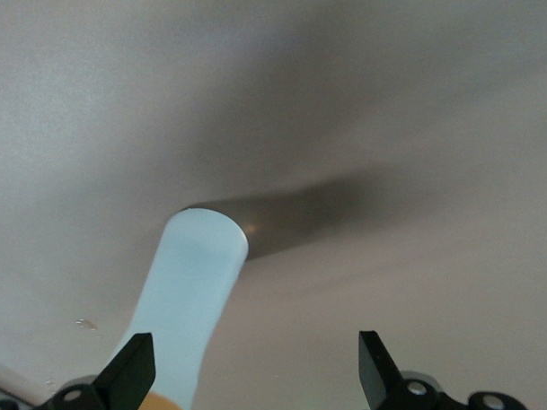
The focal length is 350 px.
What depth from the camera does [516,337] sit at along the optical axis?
1.060ft

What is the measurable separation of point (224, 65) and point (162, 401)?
0.625 feet

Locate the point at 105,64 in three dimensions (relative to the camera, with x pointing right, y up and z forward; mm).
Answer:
(-105, 88, 219)

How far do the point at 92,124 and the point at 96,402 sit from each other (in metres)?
0.199

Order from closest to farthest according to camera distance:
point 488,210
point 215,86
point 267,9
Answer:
point 267,9, point 215,86, point 488,210

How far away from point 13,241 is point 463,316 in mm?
431

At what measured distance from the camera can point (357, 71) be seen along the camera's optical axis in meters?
0.201

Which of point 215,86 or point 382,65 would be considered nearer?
point 382,65

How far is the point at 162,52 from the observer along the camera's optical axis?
0.210 m

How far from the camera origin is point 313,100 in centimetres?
21.5

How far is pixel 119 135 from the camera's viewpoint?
24.8 cm

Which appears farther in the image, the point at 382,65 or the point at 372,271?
the point at 372,271

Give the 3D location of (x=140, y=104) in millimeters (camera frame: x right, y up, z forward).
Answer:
(-88, 67, 232)

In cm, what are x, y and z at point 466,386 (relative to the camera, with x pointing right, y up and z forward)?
(22.0, -20.6, 38.4)

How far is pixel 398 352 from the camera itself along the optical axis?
1.185 ft

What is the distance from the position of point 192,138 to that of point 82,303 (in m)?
0.261

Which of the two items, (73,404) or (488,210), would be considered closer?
(73,404)

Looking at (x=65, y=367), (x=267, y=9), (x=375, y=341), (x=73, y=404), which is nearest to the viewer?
(x=73, y=404)

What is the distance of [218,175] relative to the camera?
258 millimetres

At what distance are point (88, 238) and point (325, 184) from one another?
0.727 feet

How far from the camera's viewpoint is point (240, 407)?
1.613 feet

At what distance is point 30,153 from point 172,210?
11.3cm

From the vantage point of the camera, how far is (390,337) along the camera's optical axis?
0.348m
